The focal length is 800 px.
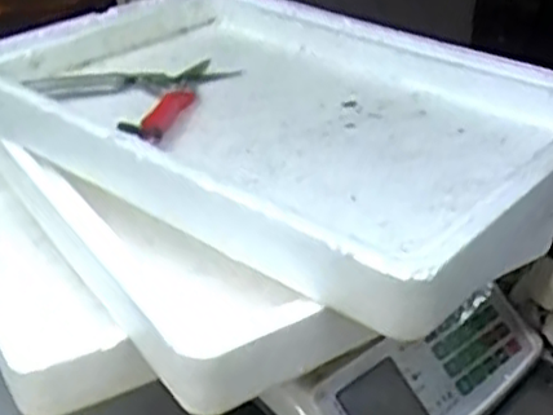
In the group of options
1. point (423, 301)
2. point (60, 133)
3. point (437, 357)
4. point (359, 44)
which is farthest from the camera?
point (359, 44)

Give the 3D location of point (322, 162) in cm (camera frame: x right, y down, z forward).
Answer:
(3.1, -3.1, 54.7)

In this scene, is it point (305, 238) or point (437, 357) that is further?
point (437, 357)

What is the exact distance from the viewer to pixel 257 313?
493mm

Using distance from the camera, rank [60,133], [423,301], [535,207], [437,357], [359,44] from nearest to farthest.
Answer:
[423,301], [535,207], [60,133], [437,357], [359,44]

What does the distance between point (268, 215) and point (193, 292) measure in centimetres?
12.1

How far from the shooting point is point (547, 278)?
0.65m

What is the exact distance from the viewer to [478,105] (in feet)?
2.05

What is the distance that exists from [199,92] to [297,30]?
0.15 meters

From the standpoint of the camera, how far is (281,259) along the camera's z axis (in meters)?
0.45

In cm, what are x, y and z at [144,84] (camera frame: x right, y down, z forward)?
(-11.0, -10.2, 66.8)

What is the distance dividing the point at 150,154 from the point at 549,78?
1.011ft

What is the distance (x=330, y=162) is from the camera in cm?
54.8

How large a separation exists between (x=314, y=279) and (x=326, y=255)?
0.02m

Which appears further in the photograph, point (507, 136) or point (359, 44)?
point (359, 44)

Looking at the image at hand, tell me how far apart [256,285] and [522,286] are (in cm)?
26.6

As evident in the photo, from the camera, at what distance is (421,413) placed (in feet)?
1.95

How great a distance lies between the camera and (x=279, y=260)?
1.473 feet

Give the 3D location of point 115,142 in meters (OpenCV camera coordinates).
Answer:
(-0.103, -0.042, 0.518)

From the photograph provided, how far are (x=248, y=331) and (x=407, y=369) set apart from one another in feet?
0.51

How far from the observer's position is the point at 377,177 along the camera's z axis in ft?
1.76

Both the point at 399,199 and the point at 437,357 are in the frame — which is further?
the point at 437,357

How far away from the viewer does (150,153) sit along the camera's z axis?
499 mm
